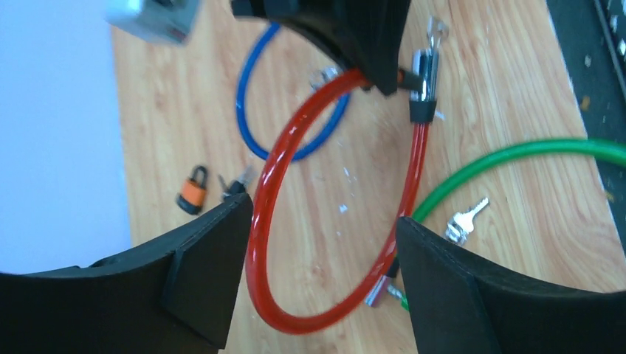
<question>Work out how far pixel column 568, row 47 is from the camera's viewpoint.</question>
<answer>10 inches</answer>
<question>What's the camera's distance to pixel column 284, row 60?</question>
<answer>16 inches</answer>
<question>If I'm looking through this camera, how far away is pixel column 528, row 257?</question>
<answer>10 inches</answer>
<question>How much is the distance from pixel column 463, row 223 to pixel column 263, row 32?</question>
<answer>13 inches</answer>
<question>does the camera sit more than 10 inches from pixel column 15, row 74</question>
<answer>Yes</answer>
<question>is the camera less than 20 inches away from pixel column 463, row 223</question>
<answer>Yes</answer>
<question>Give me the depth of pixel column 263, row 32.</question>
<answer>17 inches</answer>
